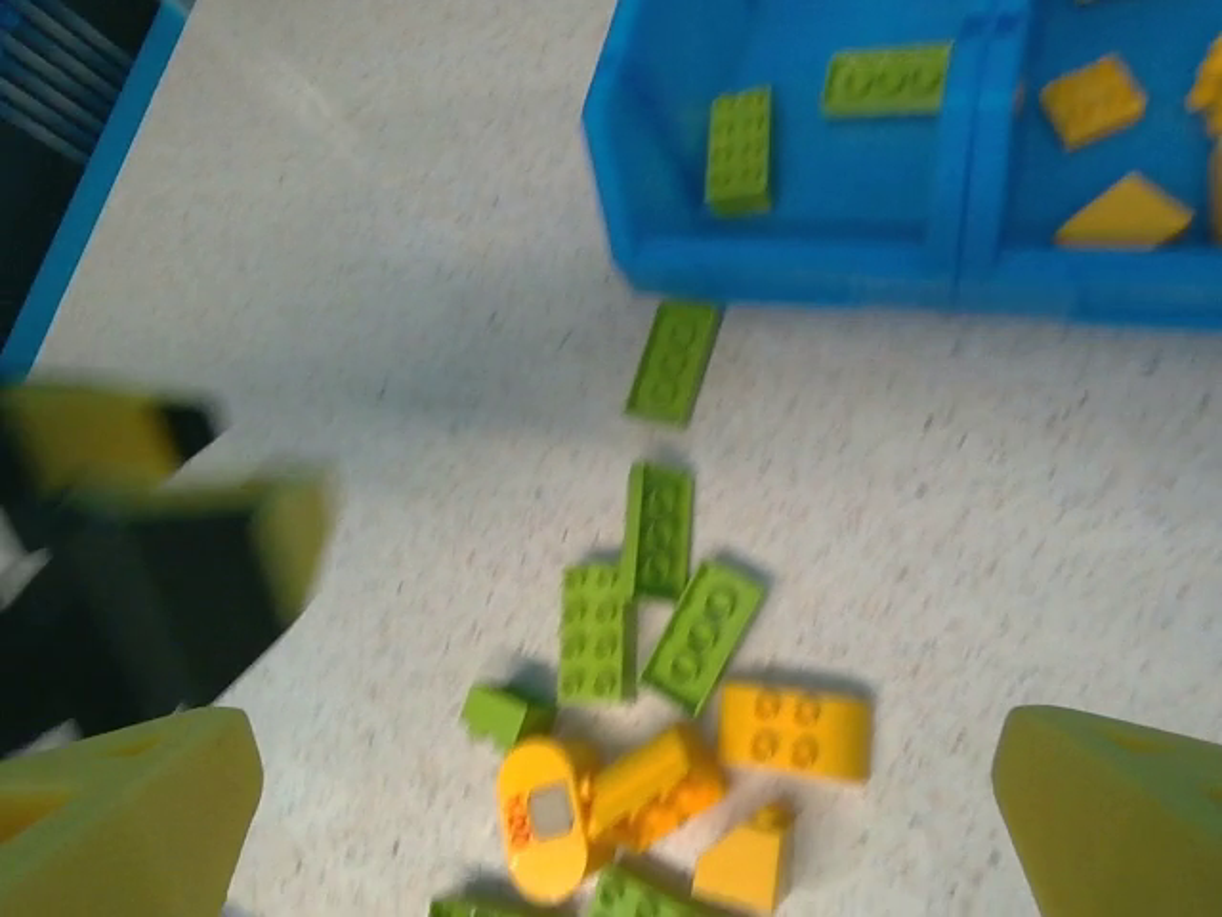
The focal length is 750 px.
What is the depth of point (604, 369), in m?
0.406
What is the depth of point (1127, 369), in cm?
30.7
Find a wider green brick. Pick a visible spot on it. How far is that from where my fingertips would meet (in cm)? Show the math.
Where the fingertips would meet: at (625, 743), depth ≈ 9.3 cm
Wider green brick: at (655, 564), depth ≈ 34.6 cm
Ahead = object depth − fingertip depth = 34.6 − 9.3 = 25.3 cm
Right of the fingertips ≈ 1.8 cm
Down from the fingertips ≈ 1.1 cm
Total distance = √(ahead² + right² + down²) = √(25.3² + 1.8² + 1.1²) = 25.4 cm
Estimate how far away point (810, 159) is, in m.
0.390
